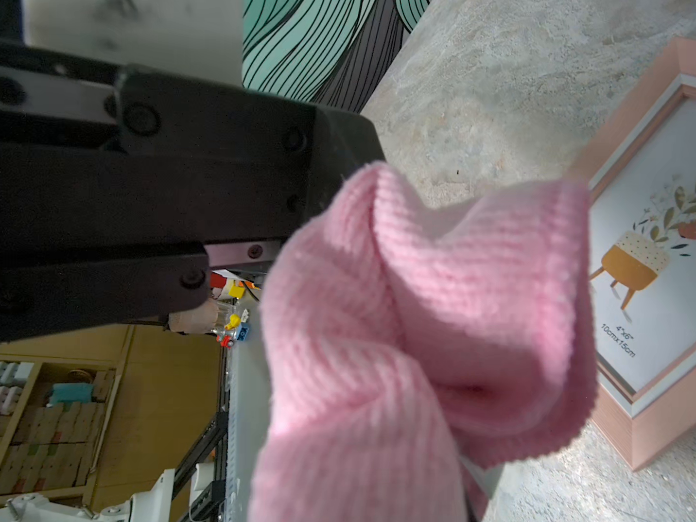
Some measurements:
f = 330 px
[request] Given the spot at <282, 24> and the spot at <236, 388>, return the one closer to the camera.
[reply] spot at <282, 24>
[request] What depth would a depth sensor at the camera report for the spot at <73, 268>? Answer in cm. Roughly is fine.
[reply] 10
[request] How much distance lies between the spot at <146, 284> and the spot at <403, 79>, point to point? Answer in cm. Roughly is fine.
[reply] 41
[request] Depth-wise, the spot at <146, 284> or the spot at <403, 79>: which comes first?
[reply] spot at <146, 284>
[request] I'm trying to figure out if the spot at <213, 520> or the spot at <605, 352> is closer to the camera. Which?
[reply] spot at <605, 352>
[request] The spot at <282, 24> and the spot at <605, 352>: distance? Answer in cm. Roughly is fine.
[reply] 57
